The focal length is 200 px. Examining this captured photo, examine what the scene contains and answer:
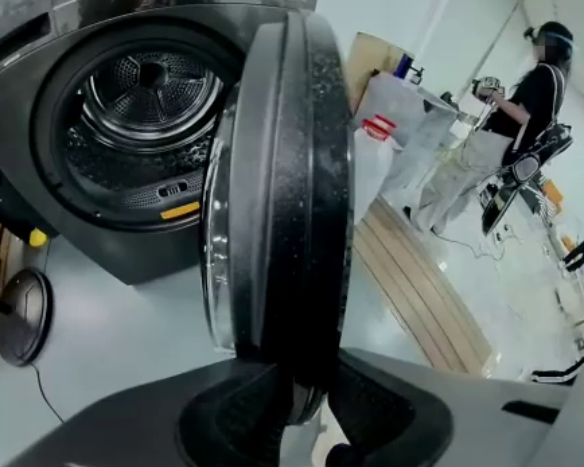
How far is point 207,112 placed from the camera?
0.716 metres

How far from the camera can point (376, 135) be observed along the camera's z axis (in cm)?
70.2

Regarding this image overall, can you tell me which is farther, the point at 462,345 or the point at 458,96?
the point at 458,96

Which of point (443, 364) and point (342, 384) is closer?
point (342, 384)

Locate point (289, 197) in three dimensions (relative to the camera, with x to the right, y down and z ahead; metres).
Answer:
(-0.001, -0.015, 0.084)

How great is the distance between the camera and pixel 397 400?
0.052 metres

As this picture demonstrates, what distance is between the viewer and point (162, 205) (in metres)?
0.476

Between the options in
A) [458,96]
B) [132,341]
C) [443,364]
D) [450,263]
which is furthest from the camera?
[458,96]

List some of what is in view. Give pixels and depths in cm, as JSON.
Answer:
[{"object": "door", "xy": [298, 182], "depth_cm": 8.3}]

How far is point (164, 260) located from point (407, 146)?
4.651 feet

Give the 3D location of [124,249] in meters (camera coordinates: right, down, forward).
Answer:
(-0.460, 0.034, 0.479)

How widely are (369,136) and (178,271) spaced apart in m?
0.870

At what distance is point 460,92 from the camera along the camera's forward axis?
6.460 feet

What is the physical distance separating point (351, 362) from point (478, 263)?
2.083 meters

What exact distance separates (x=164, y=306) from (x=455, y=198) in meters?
1.737

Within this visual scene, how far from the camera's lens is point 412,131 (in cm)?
106.2

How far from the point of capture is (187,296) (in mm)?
660

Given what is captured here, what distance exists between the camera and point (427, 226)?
1.404 meters
